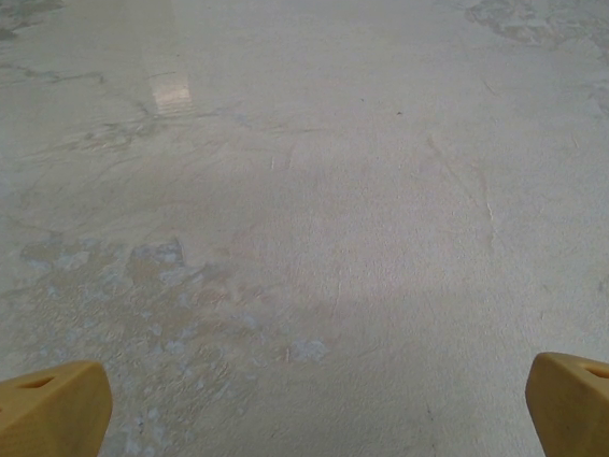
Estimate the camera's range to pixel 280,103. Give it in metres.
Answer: 0.262
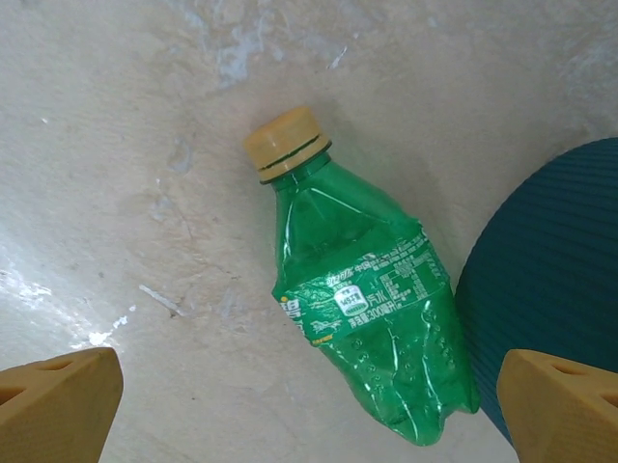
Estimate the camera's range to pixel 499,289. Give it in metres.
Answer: 0.182
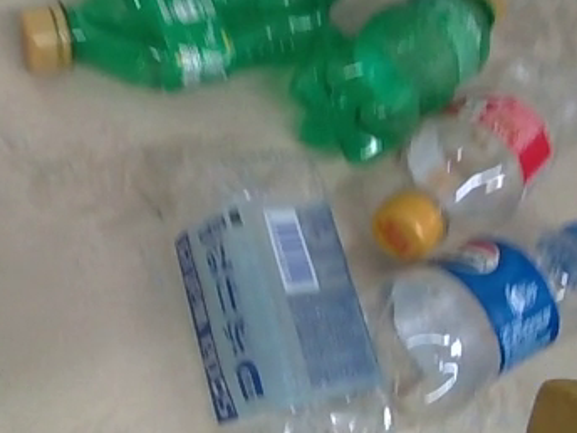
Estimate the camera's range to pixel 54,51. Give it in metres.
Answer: 0.274
